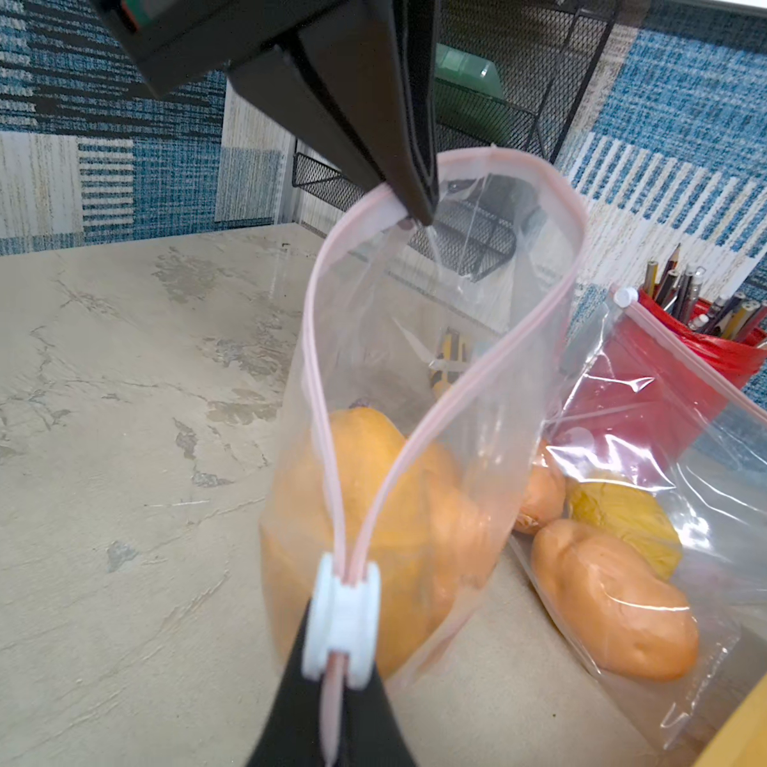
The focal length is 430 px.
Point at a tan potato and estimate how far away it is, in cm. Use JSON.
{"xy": [628, 616], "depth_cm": 23.1}
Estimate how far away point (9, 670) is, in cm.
19.8
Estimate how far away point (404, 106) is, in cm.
10.4
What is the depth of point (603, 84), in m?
0.49
